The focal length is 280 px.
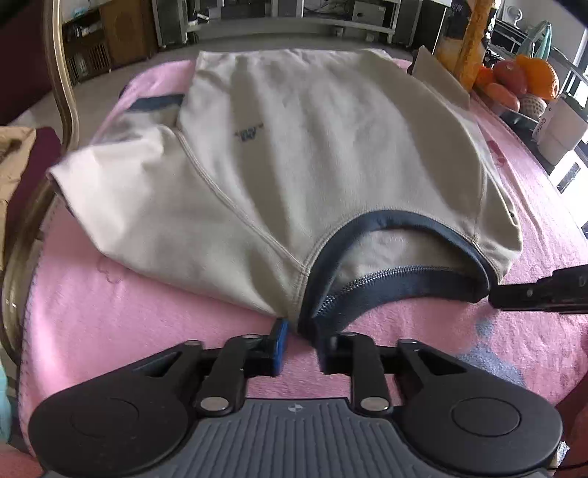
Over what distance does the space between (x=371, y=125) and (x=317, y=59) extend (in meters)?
0.24

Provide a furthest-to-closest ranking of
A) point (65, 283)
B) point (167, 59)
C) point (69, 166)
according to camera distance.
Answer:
point (167, 59), point (65, 283), point (69, 166)

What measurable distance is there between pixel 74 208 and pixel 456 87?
0.56 metres

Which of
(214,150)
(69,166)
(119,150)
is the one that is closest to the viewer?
(69,166)

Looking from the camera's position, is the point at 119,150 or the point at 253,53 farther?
the point at 253,53

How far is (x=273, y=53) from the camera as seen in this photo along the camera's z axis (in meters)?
0.41

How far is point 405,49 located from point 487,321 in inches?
100.32

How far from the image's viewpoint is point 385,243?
7.98 inches

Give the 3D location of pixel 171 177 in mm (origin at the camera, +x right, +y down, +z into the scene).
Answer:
(-115, -76, 225)

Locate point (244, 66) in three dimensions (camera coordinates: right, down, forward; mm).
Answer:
(-88, -327, 374)

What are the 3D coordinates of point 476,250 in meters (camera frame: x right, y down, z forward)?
(0.147, -0.007, 0.189)

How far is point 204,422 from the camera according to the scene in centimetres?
5.4

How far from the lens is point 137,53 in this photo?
1352 millimetres

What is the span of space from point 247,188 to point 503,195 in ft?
0.87

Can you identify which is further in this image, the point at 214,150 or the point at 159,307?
the point at 214,150

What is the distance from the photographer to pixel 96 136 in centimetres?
27.6

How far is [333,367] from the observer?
0.10 m

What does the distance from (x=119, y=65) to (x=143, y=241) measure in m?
2.28

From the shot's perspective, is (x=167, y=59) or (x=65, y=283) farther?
(x=167, y=59)

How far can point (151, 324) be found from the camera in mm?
162

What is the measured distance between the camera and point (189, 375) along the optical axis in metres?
0.07

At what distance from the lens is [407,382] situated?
3.10 inches

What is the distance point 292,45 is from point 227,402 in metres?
2.13
